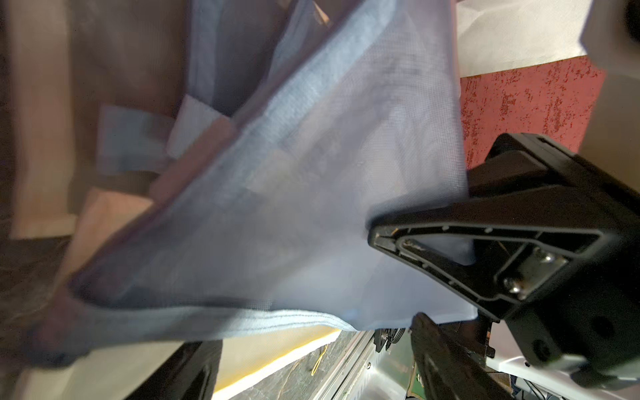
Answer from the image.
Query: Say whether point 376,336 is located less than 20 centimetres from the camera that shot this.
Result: no
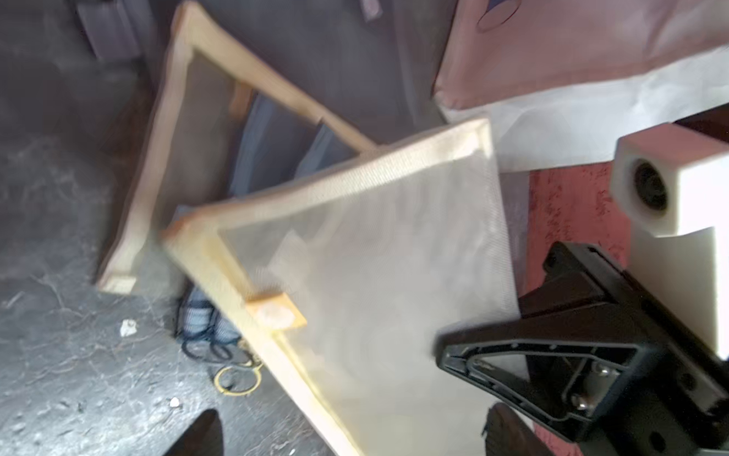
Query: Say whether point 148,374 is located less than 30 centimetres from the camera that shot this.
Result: yes
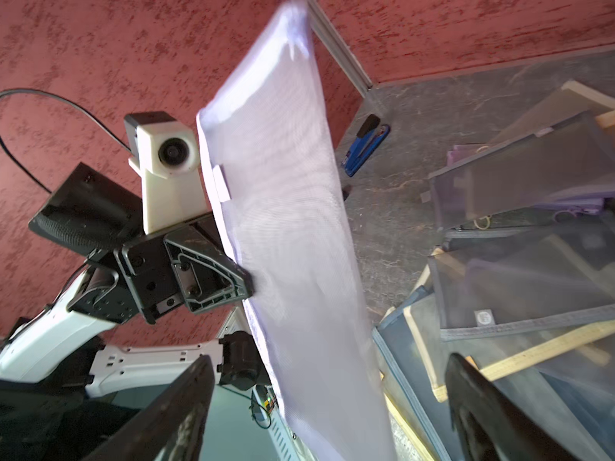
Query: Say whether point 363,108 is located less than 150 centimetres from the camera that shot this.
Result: yes
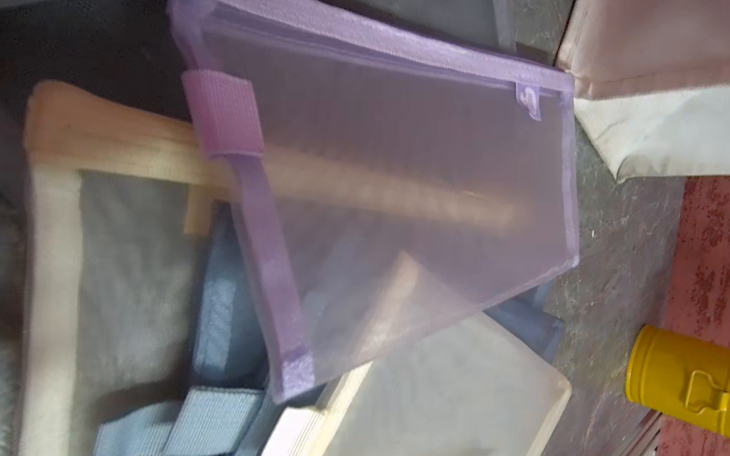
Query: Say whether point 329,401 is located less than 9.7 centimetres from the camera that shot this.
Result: no
